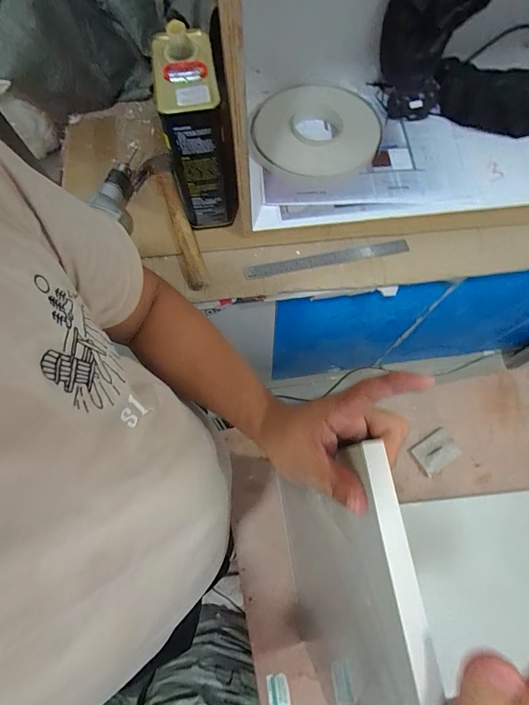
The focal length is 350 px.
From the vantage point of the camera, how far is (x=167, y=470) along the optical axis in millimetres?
292

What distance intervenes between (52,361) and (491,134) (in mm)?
967

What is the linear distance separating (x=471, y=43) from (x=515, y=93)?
0.569 ft

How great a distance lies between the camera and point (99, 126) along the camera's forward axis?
0.80 metres

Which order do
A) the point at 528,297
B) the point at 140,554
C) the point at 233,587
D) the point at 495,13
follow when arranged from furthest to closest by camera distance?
the point at 233,587, the point at 528,297, the point at 495,13, the point at 140,554

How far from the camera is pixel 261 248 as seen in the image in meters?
0.70

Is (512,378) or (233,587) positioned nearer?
(512,378)

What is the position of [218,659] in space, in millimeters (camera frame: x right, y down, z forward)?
(-125, 822, 943)

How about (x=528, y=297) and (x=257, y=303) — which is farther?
(x=528, y=297)

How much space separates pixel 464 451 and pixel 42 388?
0.93 meters

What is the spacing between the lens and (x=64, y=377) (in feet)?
0.71

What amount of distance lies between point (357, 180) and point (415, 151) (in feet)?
0.53

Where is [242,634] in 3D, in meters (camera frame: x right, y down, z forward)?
(-0.065, 0.840, 1.046)

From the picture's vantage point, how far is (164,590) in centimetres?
26.9

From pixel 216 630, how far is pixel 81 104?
143.4cm

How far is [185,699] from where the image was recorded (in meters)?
0.83

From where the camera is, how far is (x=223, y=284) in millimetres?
669

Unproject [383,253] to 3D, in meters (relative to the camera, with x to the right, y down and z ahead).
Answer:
(0.240, -0.198, 0.705)

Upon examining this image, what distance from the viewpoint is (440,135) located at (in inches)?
29.56

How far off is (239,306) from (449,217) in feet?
1.53

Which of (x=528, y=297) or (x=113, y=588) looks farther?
(x=528, y=297)

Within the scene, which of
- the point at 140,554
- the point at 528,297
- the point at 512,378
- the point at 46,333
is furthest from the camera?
the point at 528,297

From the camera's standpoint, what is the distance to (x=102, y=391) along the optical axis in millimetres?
241
